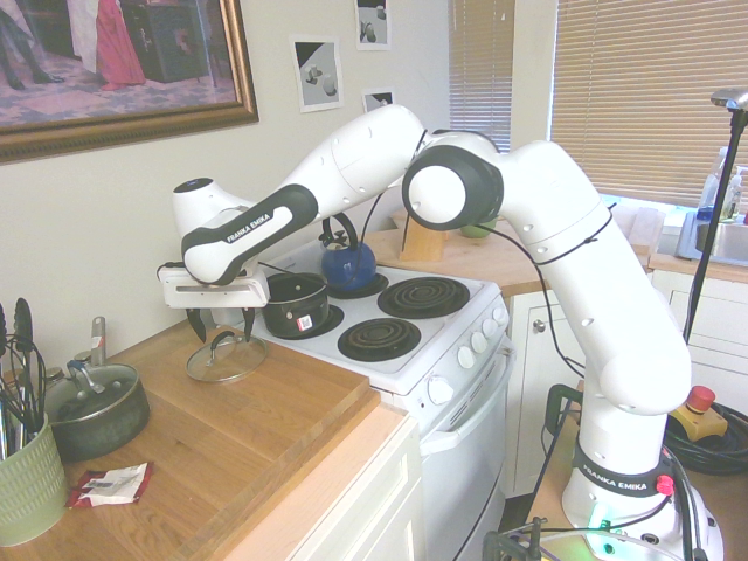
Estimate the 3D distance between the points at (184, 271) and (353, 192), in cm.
41.7
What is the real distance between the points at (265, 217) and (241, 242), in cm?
5.9
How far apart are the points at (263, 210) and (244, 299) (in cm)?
29.8
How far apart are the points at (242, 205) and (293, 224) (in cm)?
17.4
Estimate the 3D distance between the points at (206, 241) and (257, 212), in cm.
10.0
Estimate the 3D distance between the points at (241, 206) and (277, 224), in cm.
15.4
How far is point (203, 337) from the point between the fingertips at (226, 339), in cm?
4.5
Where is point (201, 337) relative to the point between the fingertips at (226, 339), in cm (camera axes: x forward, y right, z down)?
-1.8, -4.5, -0.7
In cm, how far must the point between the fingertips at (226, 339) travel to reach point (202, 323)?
6.0
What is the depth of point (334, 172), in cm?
65.0
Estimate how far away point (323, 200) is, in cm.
66.3
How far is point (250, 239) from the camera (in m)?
0.690
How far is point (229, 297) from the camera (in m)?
0.910
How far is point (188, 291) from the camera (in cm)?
90.1
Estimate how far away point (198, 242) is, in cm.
70.7
